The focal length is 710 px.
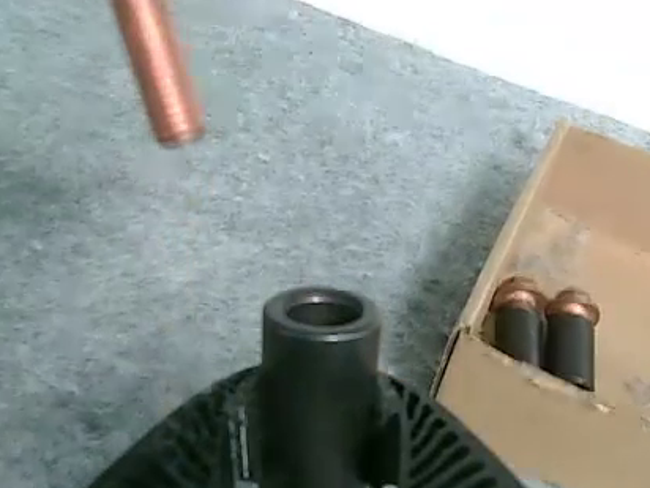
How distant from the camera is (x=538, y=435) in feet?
0.697

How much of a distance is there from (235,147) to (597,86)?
0.767 ft

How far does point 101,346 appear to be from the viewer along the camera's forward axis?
0.800ft

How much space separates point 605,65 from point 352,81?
0.504 ft

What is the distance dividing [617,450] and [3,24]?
0.384 meters

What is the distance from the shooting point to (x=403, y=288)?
290 mm

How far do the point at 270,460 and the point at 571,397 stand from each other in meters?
0.116

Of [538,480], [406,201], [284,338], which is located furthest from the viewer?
[406,201]

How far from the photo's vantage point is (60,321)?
0.249 meters

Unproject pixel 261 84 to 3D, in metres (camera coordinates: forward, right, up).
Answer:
(0.406, -0.036, 0.090)

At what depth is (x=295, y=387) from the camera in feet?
0.347

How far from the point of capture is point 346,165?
0.355 meters

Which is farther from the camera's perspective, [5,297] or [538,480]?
[5,297]

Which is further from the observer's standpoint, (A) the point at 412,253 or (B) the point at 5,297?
(A) the point at 412,253

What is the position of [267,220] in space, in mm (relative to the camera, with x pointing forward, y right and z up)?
(311, -25, 10)

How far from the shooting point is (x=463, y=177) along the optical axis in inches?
14.27

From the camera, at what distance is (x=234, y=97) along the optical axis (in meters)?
0.390

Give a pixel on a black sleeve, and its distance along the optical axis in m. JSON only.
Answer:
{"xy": [319, 349], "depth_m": 0.103}
